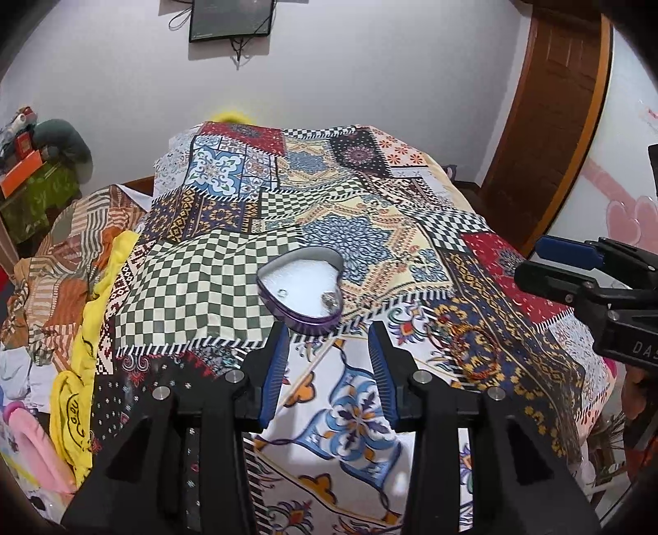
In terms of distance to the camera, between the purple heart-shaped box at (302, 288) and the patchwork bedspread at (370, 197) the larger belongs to the patchwork bedspread.
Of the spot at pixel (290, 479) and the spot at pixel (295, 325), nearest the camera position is the spot at pixel (290, 479).
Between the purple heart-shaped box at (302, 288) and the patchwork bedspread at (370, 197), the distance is 0.227 metres.
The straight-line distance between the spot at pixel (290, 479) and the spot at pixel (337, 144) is 0.791 metres.
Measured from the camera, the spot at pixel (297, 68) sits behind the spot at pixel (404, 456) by 0.882 metres.
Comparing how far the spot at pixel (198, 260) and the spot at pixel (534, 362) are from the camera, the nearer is the spot at pixel (534, 362).
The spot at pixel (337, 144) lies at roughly 0.719 metres from the camera.
